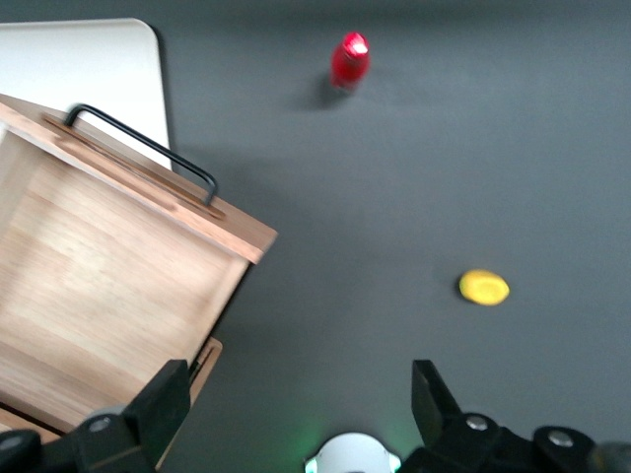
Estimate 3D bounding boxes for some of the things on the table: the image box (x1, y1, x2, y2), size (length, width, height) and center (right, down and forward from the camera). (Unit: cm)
- red bottle: [330, 32, 370, 92]; [4.4, 4.1, 18.6]; [4.4, -23.4, 53.7] cm

